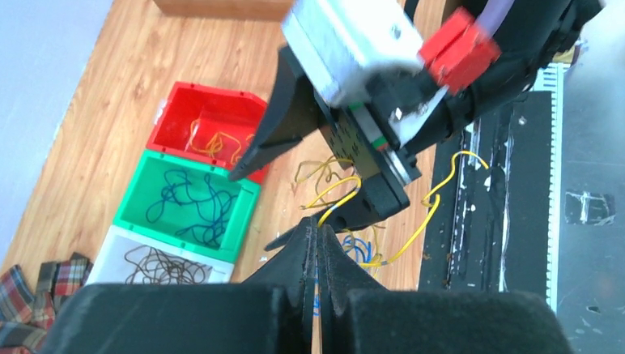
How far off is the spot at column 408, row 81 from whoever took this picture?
5.0 inches
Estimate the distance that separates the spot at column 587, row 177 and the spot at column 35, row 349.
33.0 inches
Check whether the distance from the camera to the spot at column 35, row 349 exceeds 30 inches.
no
